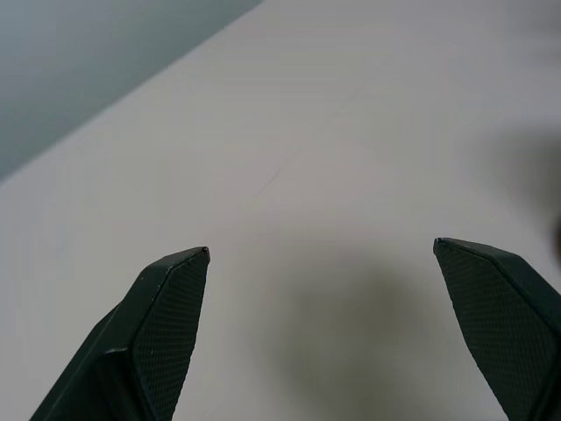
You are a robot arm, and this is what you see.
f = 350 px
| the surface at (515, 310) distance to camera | 67 mm |
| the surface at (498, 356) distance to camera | 73 mm |
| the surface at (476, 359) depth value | 81 mm |
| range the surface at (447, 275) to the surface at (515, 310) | 30 mm |
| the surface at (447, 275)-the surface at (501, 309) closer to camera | the surface at (501, 309) |
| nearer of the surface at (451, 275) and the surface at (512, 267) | the surface at (512, 267) |
